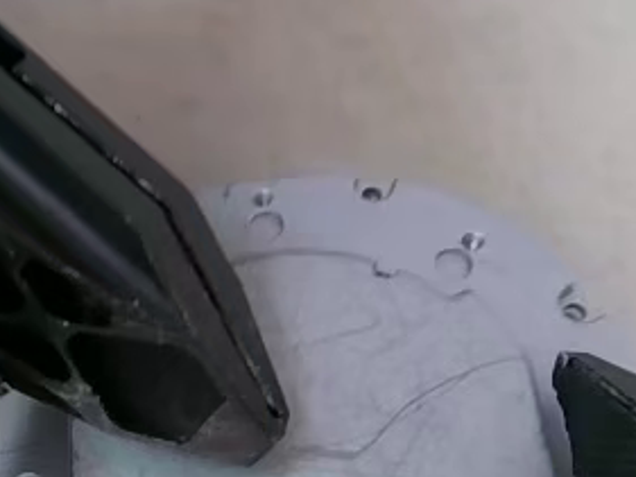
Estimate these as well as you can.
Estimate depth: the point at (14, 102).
0.088 meters
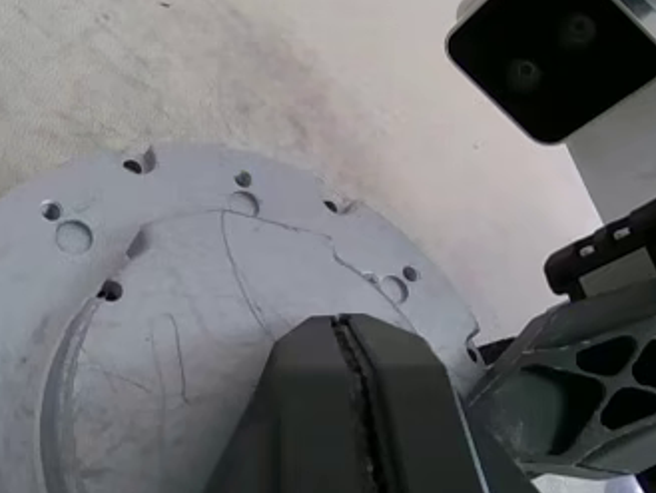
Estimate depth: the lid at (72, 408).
0.088 meters
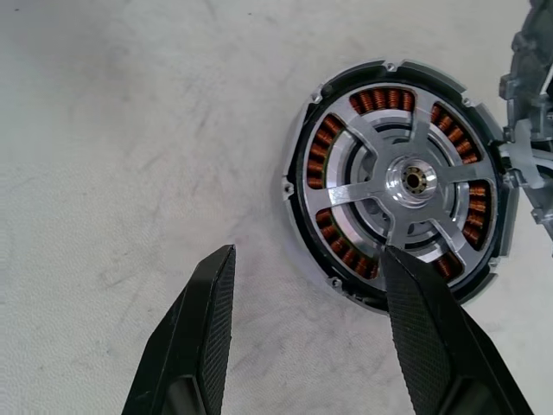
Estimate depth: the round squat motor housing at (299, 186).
0.116 meters
